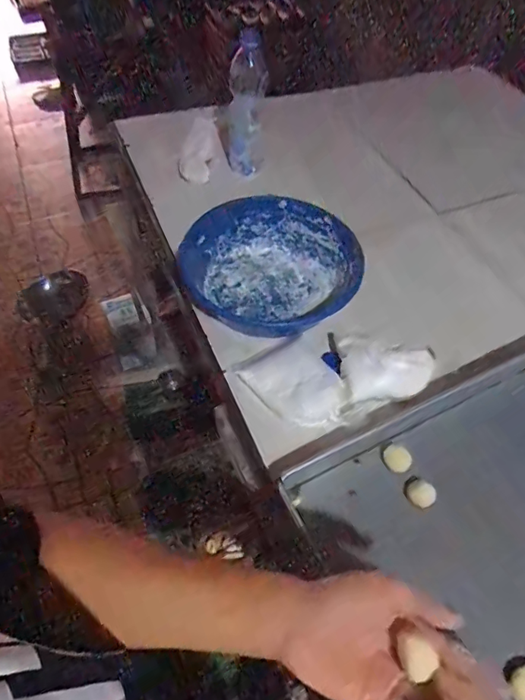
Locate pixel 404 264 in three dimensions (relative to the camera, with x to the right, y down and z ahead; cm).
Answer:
(22.4, -13.5, 74.2)

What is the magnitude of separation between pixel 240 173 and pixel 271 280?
0.299 metres

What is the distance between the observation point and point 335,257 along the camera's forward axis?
0.742m

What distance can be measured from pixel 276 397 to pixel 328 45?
0.605 metres

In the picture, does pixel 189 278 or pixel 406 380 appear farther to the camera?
pixel 189 278

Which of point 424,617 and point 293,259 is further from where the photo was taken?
point 293,259

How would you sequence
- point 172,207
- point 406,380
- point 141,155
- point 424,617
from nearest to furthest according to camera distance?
point 424,617, point 406,380, point 141,155, point 172,207

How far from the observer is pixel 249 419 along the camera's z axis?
0.607 metres

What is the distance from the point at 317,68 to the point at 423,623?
83.3 cm

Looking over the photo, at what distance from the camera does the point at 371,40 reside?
801 mm

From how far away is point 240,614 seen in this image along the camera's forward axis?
1.213 feet

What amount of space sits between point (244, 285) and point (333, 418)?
0.267 meters

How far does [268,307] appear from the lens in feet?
2.383

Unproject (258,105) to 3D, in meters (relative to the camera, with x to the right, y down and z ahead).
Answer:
(-0.007, -0.439, 0.842)

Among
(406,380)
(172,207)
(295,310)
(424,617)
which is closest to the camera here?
(424,617)

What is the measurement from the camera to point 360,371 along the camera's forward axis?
0.619 metres

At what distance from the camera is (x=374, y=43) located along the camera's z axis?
0.809 meters

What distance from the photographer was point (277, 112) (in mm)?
859

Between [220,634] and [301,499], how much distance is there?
20.6 cm

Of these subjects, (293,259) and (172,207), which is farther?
(172,207)

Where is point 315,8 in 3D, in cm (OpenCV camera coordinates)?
(8.1, -51.9, 71.2)

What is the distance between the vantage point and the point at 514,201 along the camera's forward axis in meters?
0.684

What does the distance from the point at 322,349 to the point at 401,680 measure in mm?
413
